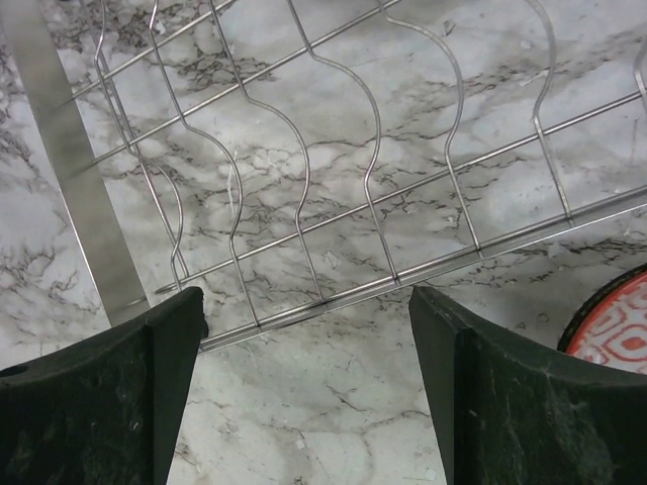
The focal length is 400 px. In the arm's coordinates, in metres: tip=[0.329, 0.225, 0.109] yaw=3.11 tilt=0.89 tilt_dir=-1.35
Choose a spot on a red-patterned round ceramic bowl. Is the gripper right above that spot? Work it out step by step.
Red-patterned round ceramic bowl: pixel (605, 333)
Spot straight below the gripper: (357, 270)
Offset right in the image ≈ 0.118 m
Offset up in the image ≈ -0.022 m
Image right, in the arm's axes = (cos(yaw), sin(yaw)) = (cos(3.11), sin(3.11)) = (-1.000, 0.032)
Image up, in the arm's axes = (-sin(yaw), cos(yaw)) = (-0.032, -1.000)
Move = offset right · image right + offset up · image up = 0.118 · (-1.000, 0.032) + (-0.022) · (-0.032, -1.000) = (-0.117, 0.026) m
Target = tip + move = (0.329, 0.225) + (-0.117, 0.026) = (0.212, 0.251) m
Distance to move = √((-0.117)² + 0.026²) = 0.120 m
Lined up (within 0.02 m)? 0.120 ≥ 0.02, so no
